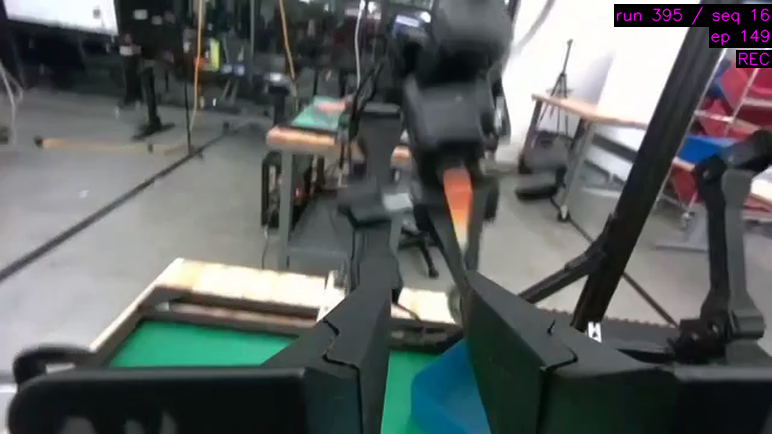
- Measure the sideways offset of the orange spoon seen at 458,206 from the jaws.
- Right 0.044 metres
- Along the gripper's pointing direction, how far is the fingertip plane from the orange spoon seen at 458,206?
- Approximately 0.198 metres
